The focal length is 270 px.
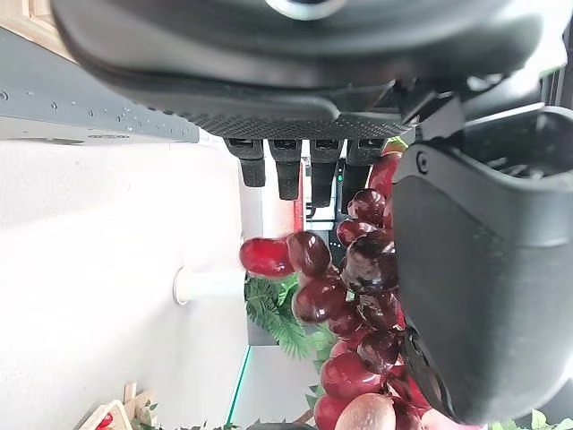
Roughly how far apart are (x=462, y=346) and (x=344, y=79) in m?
0.067

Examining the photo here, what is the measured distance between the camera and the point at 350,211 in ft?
0.418

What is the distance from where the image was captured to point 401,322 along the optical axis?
0.333 feet

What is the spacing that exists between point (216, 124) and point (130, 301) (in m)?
1.056

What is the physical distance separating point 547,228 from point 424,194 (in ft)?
0.083

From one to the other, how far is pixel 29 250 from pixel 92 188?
230 mm

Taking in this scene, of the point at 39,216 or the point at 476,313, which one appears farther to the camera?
the point at 39,216

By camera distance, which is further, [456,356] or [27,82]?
[27,82]

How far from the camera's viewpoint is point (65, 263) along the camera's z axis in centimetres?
70.3

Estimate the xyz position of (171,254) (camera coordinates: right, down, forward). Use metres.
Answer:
(-0.552, 0.129, 1.159)

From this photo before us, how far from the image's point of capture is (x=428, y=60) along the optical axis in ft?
0.156

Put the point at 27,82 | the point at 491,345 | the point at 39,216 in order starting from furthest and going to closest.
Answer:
the point at 39,216
the point at 27,82
the point at 491,345

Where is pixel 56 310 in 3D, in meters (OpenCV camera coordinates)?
(-0.615, 0.216, 0.679)

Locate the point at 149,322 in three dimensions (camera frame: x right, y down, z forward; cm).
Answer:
(-56.5, 36.5, 101.7)

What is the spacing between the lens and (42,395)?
0.638 m

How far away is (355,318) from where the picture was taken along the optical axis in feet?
0.382

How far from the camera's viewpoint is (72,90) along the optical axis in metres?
0.522

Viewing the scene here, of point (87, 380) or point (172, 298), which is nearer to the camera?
point (87, 380)

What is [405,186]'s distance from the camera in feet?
0.254

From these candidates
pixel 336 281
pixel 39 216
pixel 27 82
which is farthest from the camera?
pixel 39 216

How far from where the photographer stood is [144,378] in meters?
0.984

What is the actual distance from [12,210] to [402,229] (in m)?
0.835
